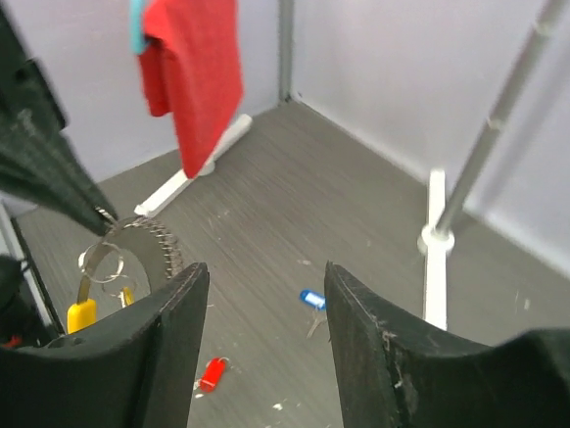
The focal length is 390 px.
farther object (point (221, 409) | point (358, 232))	Point (358, 232).
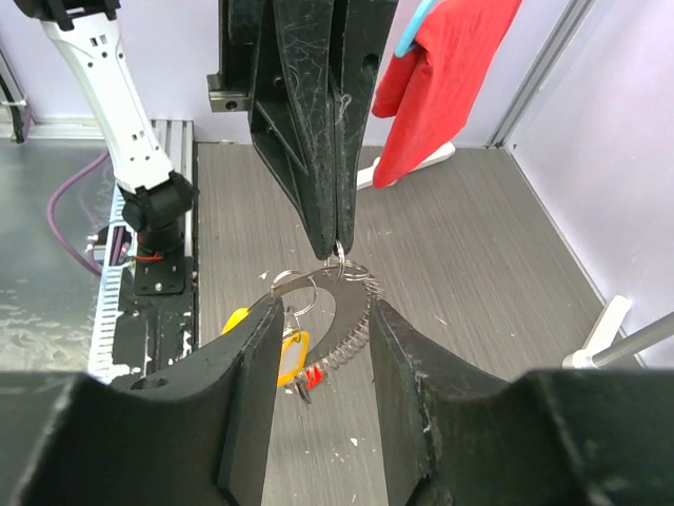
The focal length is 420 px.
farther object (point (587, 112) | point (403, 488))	Point (587, 112).
